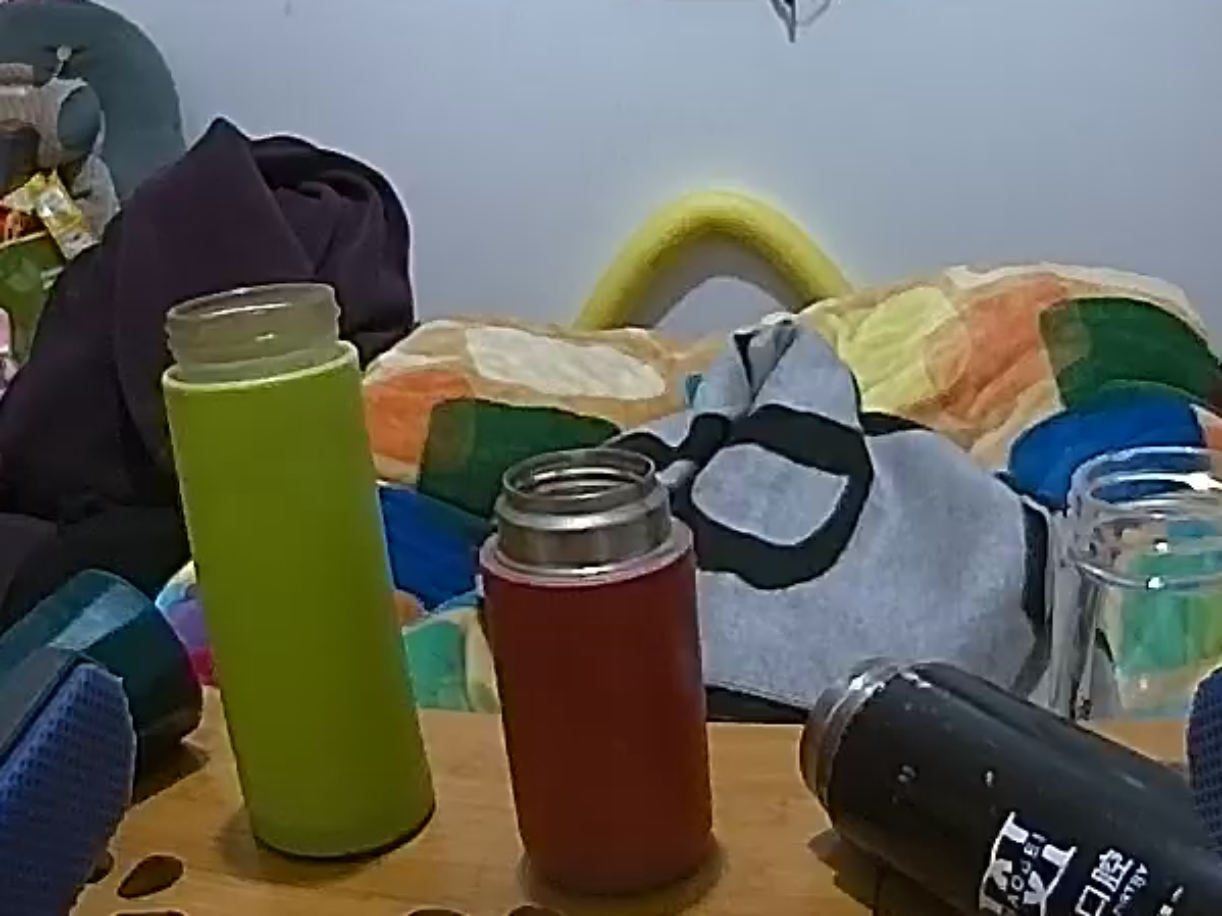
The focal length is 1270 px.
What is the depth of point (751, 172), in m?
1.898
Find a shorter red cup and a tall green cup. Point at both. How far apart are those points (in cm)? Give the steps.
Shorter red cup: pixel (592, 576), depth ≈ 33.2 cm
Tall green cup: pixel (264, 382), depth ≈ 35.0 cm
Offset in the image plane ≈ 10.8 cm
Depth offset = 35.0 - 33.2 = 1.8 cm
Total distance = sqrt(offset in the image plane^2 + depth offset^2) = sqrt(10.8^2 + 1.8^2) = 10.9 cm
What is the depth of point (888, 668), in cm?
36.2
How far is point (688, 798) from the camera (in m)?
0.354
